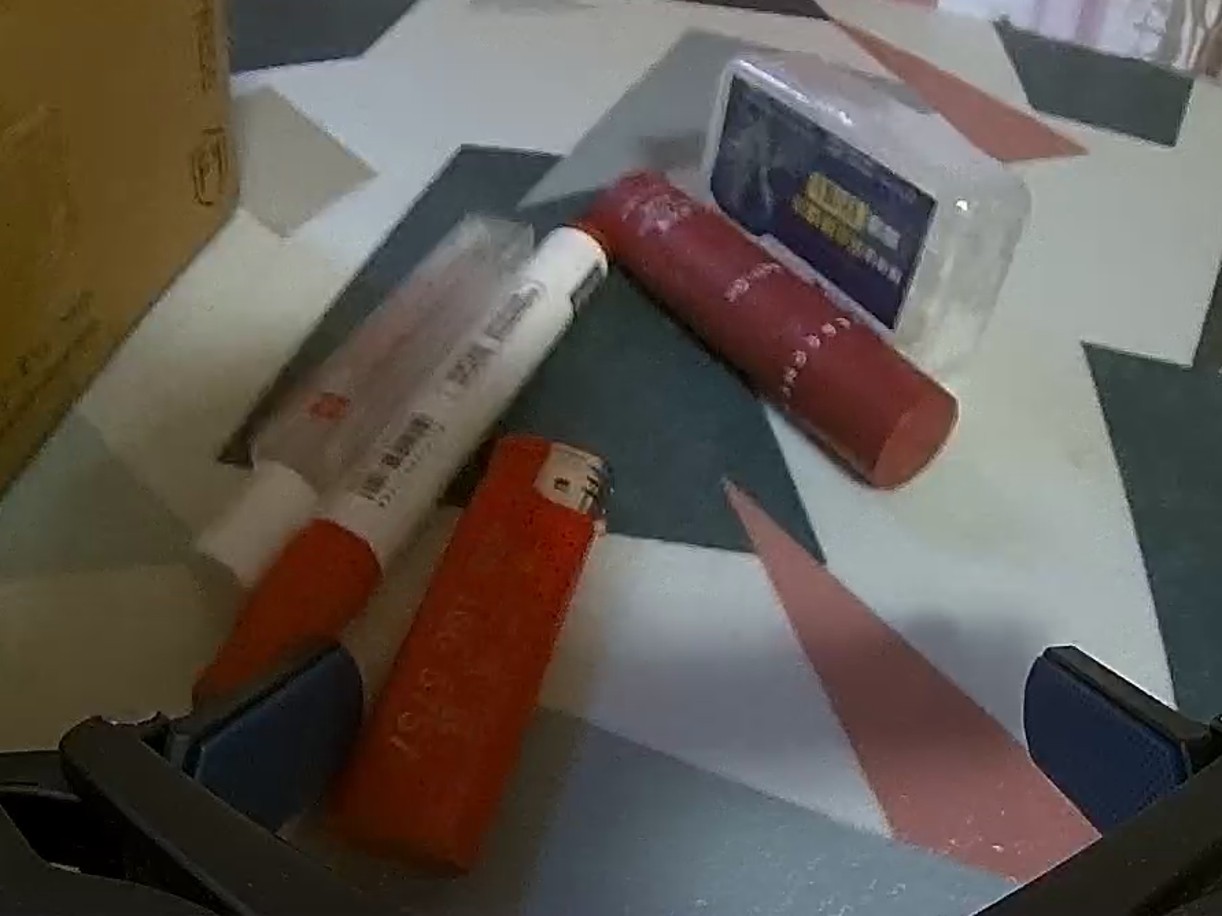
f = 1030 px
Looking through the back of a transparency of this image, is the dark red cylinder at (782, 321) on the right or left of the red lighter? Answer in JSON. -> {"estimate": "left"}
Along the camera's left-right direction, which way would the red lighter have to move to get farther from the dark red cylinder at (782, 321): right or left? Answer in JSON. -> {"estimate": "left"}
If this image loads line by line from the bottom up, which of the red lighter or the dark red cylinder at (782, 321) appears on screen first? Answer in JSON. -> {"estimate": "the red lighter"}
